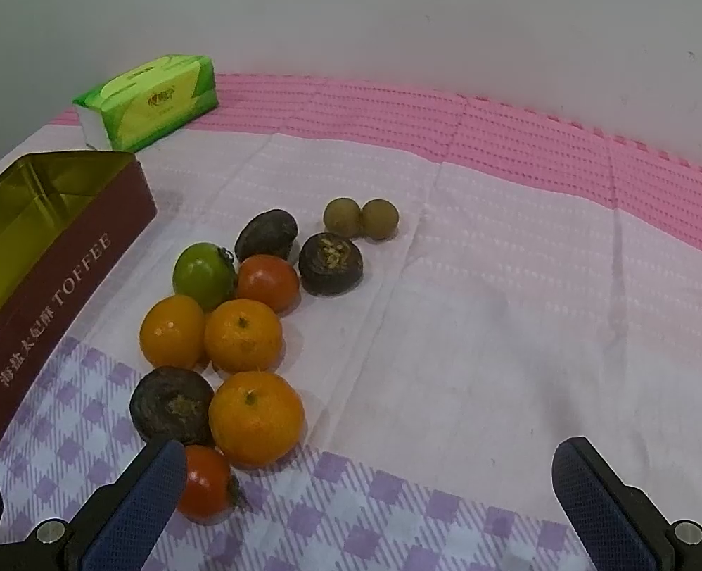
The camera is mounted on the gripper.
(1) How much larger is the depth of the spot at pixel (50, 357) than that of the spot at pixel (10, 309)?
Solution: 34 mm
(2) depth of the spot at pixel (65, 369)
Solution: 217 mm
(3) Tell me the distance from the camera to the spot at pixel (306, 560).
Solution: 151 mm
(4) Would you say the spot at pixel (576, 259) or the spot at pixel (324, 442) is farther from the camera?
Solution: the spot at pixel (576, 259)
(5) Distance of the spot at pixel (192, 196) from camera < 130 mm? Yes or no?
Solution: no
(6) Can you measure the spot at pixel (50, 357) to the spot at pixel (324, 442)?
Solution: 185 mm
